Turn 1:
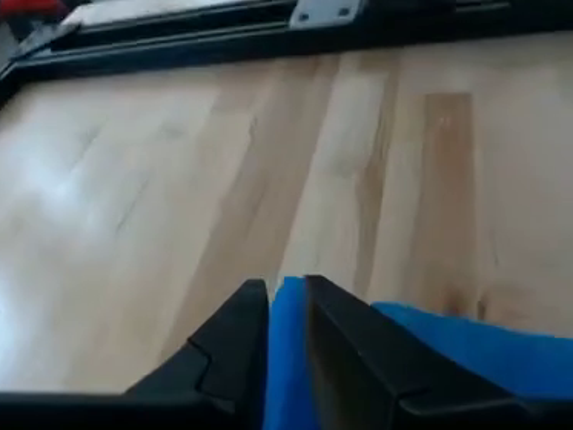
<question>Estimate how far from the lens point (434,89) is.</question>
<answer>0.326 m</answer>
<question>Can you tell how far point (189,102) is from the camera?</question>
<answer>0.384 m</answer>
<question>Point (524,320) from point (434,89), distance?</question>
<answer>0.171 m</answer>
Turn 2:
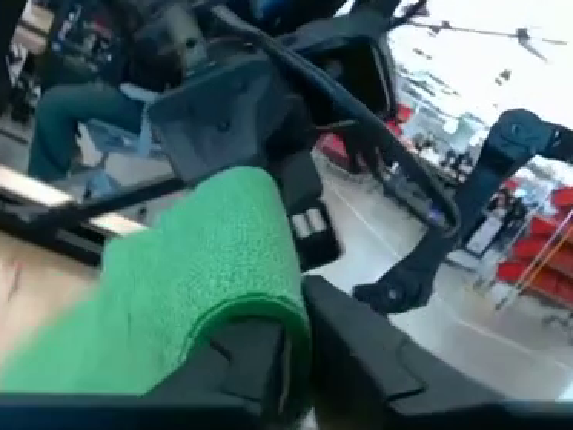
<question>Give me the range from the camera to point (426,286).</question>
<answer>0.721 m</answer>
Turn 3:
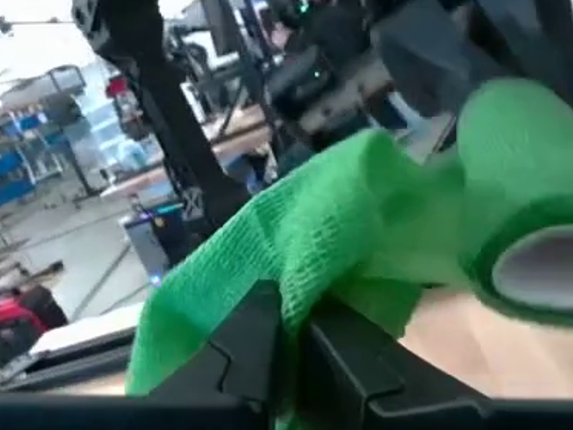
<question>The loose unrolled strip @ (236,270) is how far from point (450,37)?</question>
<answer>0.148 m</answer>
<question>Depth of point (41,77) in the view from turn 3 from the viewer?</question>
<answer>4.649 m</answer>
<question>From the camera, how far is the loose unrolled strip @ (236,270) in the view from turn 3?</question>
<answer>0.112 m</answer>
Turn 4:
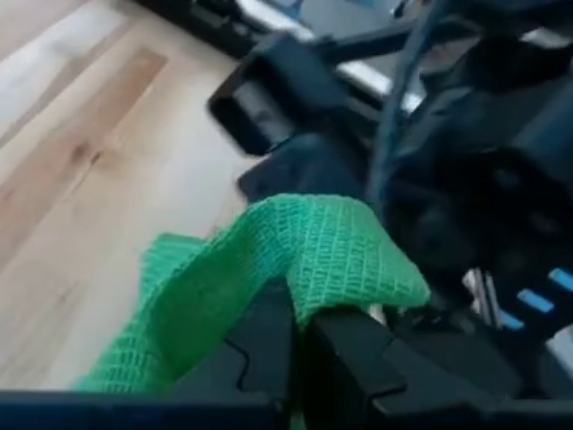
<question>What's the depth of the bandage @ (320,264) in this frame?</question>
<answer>0.096 m</answer>
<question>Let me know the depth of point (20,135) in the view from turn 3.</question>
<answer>4.567 m</answer>
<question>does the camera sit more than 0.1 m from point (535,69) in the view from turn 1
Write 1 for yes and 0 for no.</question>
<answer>1</answer>
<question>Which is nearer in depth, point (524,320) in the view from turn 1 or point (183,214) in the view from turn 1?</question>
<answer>point (524,320) in the view from turn 1</answer>
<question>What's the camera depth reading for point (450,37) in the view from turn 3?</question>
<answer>0.206 m</answer>
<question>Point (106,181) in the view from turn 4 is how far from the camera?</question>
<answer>0.302 m</answer>
